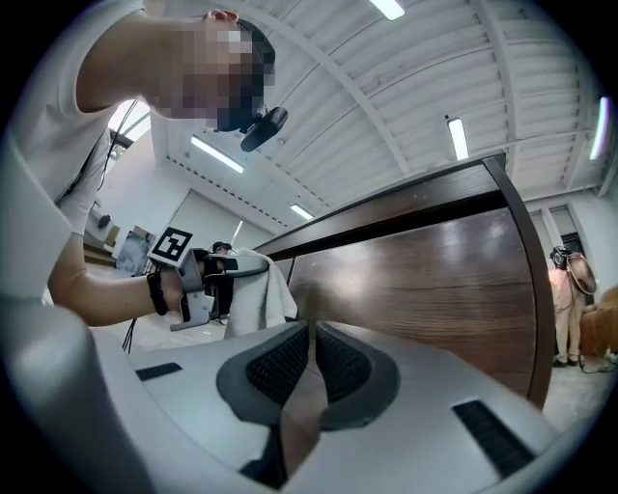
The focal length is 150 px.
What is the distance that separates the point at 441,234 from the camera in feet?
0.42

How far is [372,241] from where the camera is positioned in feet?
0.65

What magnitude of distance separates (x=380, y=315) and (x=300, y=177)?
3.08 meters

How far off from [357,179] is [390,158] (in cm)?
72.3

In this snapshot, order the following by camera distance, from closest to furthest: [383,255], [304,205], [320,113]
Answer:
1. [383,255]
2. [320,113]
3. [304,205]

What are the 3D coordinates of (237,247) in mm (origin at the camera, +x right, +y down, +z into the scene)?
(-2234, -30, 3965)

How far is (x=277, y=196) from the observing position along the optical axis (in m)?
3.50

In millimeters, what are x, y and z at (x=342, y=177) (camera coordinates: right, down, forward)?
(545, -1366, 2592)

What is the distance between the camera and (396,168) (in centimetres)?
212.2

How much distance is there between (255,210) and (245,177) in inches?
50.33

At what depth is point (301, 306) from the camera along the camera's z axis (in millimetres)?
255

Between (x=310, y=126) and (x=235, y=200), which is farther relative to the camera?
(x=235, y=200)

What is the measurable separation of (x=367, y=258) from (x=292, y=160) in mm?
2834

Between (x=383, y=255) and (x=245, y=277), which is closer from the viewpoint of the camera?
(x=383, y=255)

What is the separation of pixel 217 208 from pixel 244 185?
1185 mm

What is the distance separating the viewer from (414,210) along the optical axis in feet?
0.53

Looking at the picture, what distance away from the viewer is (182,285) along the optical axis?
0.16 m

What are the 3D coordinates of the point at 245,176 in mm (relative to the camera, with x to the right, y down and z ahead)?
(-1578, -1687, 3007)

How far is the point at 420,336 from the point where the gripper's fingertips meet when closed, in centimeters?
11.4

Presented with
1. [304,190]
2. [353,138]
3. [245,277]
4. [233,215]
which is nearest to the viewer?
[245,277]

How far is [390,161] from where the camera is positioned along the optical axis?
2.04 m

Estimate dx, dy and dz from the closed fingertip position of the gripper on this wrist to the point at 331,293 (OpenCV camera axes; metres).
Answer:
(0.034, 0.016, 0.110)

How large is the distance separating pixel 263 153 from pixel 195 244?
2.87 metres

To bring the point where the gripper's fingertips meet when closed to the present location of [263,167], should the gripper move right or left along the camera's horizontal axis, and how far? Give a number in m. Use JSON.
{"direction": "left", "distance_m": 0.966}

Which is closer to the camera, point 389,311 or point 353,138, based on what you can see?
point 389,311

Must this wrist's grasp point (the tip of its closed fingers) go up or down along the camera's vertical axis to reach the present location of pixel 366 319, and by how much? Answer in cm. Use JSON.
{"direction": "down", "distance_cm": 3.2}

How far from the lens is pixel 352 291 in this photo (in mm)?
191
